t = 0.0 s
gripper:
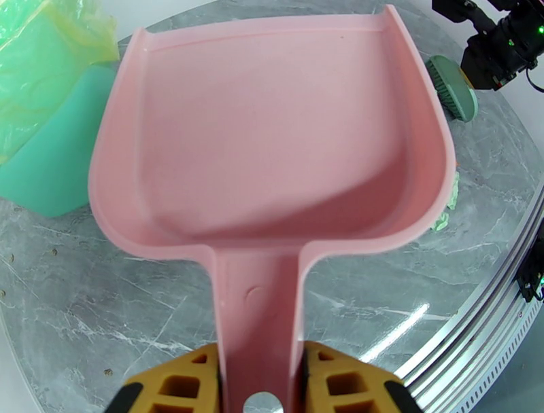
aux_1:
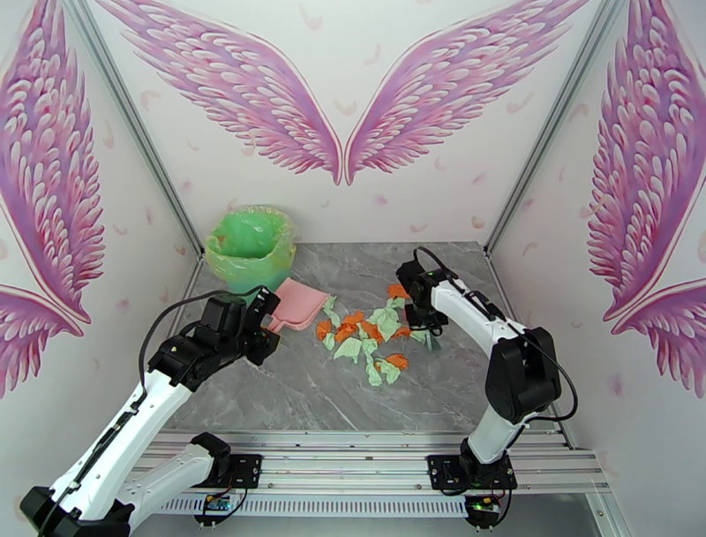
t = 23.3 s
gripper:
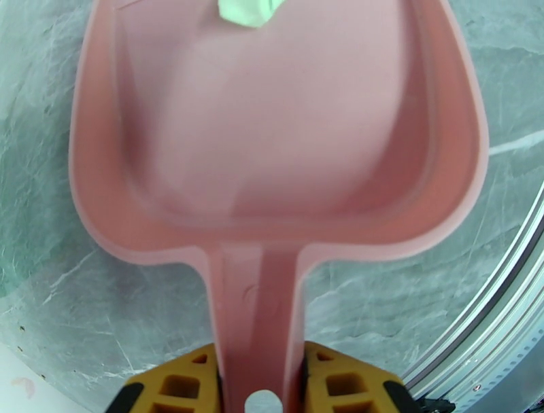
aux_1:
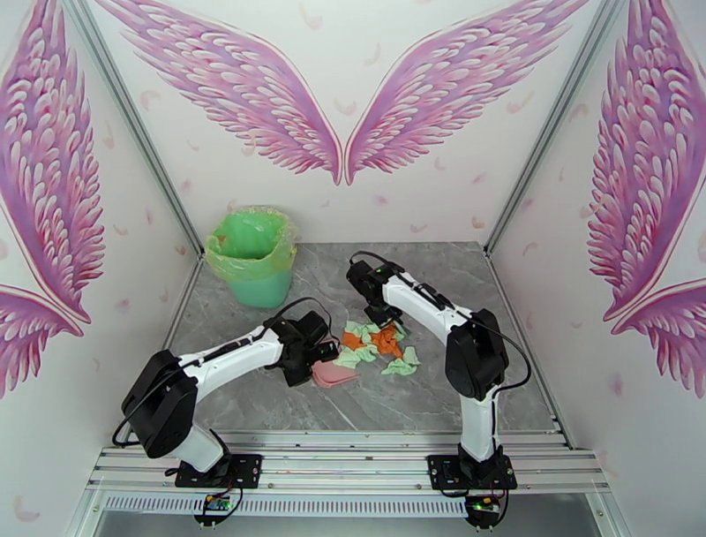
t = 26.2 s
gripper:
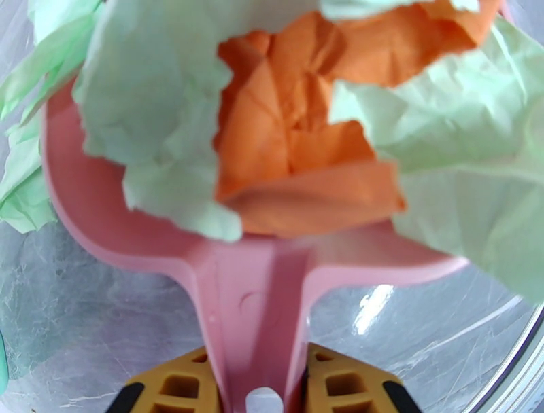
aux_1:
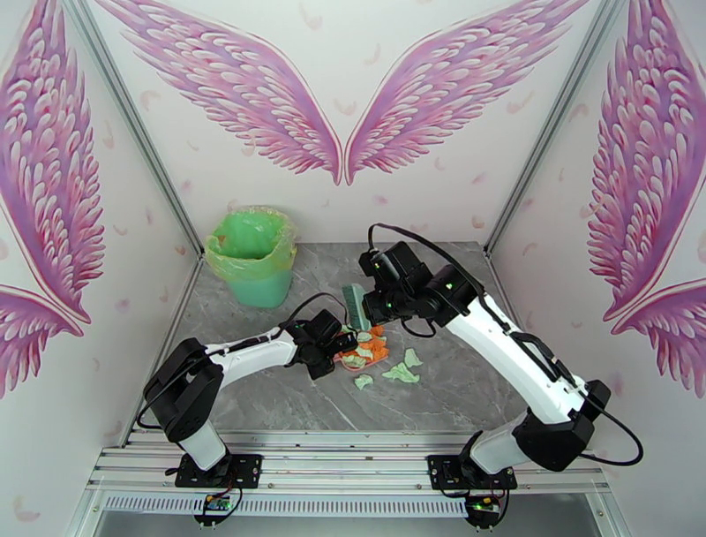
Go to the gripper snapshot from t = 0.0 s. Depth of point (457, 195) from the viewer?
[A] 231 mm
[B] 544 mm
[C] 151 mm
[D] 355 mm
[D]

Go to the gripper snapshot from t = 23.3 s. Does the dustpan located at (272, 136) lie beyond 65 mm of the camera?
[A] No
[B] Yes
[B]

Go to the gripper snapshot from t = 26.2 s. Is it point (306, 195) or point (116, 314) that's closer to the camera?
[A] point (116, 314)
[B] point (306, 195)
[B]

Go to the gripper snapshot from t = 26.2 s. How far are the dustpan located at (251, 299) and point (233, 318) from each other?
7 mm.

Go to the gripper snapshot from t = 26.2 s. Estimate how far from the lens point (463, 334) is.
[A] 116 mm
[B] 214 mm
[A]

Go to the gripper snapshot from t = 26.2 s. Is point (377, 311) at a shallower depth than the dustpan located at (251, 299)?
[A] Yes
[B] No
[B]

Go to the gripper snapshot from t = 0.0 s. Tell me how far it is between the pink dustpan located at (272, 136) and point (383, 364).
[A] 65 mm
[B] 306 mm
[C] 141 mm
[B]

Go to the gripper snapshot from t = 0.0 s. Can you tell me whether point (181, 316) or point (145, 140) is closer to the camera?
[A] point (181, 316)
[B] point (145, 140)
[B]

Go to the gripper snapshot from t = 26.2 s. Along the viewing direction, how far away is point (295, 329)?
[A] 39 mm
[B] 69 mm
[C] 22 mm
[B]

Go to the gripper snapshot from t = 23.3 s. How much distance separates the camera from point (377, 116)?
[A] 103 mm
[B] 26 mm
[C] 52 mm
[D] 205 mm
[A]

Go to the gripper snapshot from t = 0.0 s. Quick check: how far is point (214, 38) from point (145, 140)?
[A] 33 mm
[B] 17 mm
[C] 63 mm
[C]

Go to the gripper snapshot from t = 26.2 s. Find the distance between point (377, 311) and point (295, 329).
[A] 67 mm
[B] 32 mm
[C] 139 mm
[A]

